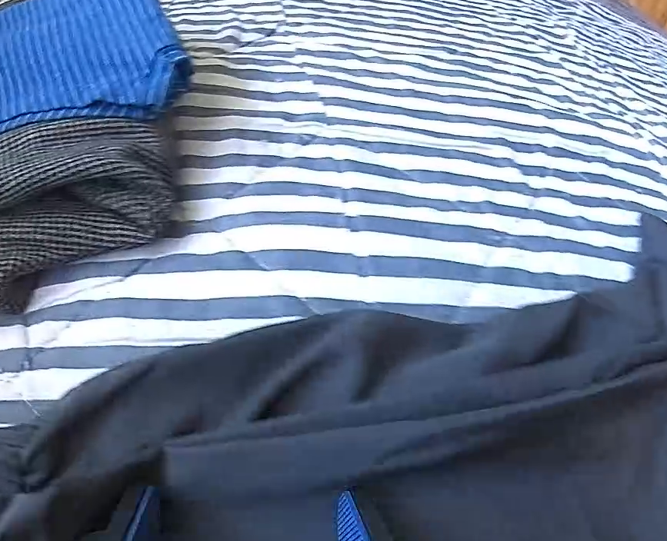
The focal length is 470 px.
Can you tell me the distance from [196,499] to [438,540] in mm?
71

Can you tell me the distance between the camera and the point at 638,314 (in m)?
0.181

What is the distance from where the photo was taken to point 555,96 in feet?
1.155

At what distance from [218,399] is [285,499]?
3.6 centimetres

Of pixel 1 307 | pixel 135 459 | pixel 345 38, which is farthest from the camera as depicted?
pixel 345 38

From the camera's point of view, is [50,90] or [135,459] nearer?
[135,459]

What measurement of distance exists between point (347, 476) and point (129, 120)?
6.78 inches

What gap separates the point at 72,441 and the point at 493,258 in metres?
0.191

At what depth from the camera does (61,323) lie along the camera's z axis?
161 millimetres

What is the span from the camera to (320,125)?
26.1 centimetres

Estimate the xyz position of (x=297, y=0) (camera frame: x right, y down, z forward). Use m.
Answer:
(-0.022, -0.264, 0.403)

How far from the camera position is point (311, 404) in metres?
0.137

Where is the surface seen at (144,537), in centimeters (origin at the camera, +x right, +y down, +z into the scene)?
(-4.0, 5.7, 8.4)

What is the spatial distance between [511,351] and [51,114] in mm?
212

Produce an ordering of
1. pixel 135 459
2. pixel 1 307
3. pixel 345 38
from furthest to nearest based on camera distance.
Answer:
1. pixel 345 38
2. pixel 1 307
3. pixel 135 459

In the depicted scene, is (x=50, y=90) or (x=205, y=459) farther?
(x=50, y=90)

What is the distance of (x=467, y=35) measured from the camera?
40.0 centimetres

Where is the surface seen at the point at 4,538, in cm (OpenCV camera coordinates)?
(-8.6, 6.8, 8.7)

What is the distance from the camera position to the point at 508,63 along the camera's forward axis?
1.231 feet

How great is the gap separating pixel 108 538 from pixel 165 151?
17.4 centimetres

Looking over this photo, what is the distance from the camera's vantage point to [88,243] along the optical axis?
0.587 feet

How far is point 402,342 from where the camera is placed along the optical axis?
156mm

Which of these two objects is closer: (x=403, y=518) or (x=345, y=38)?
(x=403, y=518)
